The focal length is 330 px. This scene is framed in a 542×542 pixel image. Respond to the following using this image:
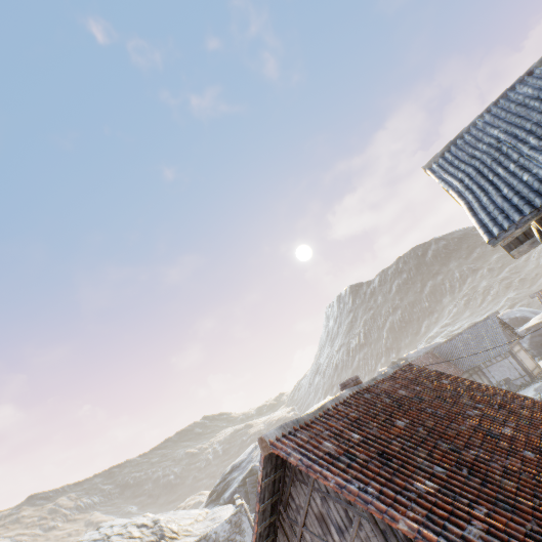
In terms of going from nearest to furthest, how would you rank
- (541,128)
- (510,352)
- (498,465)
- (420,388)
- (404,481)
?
1. (404,481)
2. (498,465)
3. (541,128)
4. (420,388)
5. (510,352)

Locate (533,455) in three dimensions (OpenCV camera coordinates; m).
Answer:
(5.17, 3.66, 6.39)

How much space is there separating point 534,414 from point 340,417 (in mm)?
5345

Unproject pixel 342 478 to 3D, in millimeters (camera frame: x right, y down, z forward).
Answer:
(1153, 3358, 5138)

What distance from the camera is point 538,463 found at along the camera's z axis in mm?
6173

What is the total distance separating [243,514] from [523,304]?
68.0 m

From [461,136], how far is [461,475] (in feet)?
25.4

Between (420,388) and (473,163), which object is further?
(420,388)

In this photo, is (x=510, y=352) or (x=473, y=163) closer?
(x=473, y=163)

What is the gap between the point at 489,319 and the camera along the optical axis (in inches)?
1198

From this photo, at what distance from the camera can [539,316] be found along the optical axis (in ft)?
142

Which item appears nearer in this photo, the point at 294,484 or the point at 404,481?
the point at 404,481

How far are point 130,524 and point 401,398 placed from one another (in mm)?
31238

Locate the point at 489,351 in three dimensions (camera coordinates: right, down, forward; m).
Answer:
(19.22, 7.22, 28.92)

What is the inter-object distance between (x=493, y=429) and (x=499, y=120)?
7.02 m

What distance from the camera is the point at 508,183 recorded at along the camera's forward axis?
6497 millimetres

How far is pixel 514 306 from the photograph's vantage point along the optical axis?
67032mm

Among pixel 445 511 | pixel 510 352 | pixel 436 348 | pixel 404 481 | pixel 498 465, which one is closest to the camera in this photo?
pixel 445 511

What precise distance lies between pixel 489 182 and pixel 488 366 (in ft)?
95.3

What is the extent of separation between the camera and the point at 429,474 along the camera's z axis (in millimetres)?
5503

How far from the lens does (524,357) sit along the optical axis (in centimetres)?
2873

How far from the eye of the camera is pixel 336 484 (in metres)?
5.00

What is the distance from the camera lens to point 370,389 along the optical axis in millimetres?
8947
